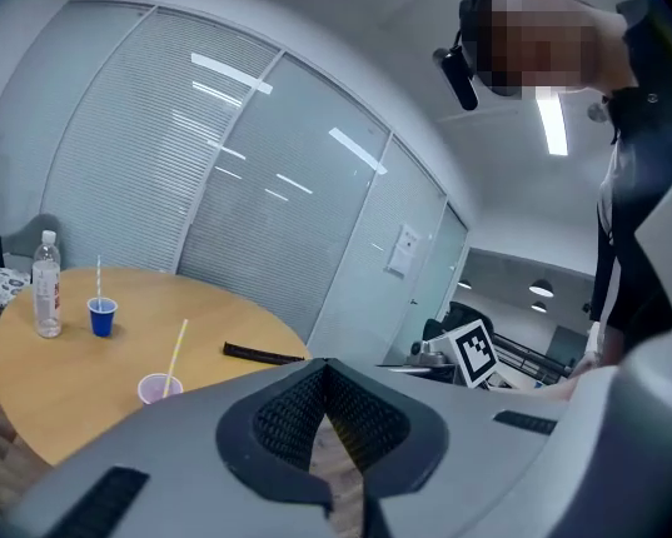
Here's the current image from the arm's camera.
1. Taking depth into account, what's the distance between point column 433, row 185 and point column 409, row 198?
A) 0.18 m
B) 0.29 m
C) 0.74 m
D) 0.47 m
D
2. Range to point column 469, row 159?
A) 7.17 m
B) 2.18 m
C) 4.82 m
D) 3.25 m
B
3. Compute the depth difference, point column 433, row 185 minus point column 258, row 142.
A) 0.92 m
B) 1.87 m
A
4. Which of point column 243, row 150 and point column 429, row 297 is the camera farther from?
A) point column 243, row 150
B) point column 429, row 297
B
